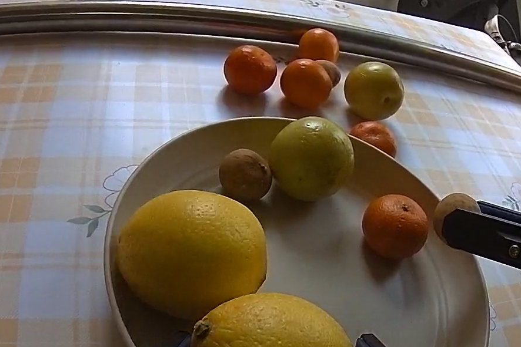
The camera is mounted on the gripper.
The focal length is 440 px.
(1) What's the actual width across the small brown fruit at (x=243, y=169)? (Unit: millimetres) Use a full sentence.
Solution: The physical width of the small brown fruit at (x=243, y=169) comes out to 27mm.
(2) is the yellow fruit at (x=311, y=154) thinner than 70mm across
Yes or no?
Solution: Yes.
(3) Any idea how far the yellow fruit at (x=311, y=154) is from the small brown fruit at (x=243, y=169)? (Unit: millimetres) Use a full sentence.
Solution: Going straight from the yellow fruit at (x=311, y=154) to the small brown fruit at (x=243, y=169) covers 37mm.
